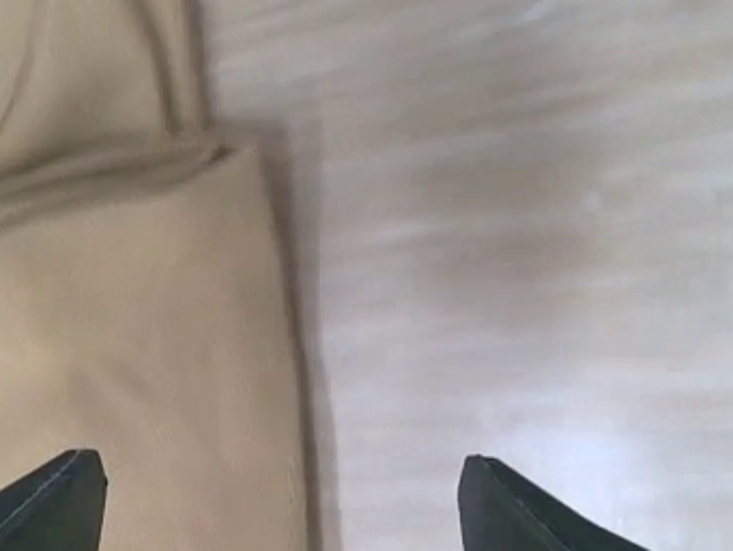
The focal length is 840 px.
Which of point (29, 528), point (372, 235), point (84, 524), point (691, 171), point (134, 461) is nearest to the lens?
point (29, 528)

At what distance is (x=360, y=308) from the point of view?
208 millimetres

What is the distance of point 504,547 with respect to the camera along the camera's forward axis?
0.394 feet

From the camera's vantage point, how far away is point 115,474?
0.241 metres

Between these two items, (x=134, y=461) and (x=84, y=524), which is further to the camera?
(x=134, y=461)

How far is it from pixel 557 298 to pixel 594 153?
0.032 meters

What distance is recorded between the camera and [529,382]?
0.200 metres

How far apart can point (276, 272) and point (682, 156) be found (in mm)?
95

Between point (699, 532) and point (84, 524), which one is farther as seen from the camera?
point (699, 532)

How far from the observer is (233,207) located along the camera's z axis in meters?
0.210

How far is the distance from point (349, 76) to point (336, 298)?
5.2cm

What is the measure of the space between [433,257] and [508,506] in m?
0.090

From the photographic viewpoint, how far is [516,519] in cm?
11.4

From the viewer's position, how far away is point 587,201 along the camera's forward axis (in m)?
0.188

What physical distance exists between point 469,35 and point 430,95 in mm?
15

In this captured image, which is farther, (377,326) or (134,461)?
(134,461)

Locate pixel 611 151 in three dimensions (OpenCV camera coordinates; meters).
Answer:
(0.051, -0.025, 0.184)

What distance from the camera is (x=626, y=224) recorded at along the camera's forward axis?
0.187 metres

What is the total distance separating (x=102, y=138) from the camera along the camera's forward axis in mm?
217

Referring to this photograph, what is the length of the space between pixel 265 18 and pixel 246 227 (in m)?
0.048

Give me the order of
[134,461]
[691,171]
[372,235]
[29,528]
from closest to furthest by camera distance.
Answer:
[29,528] → [691,171] → [372,235] → [134,461]

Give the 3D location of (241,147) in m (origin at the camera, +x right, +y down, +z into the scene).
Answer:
(-0.030, -0.030, 0.206)

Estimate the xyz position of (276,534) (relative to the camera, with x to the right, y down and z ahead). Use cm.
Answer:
(-2.5, 7.3, 23.0)
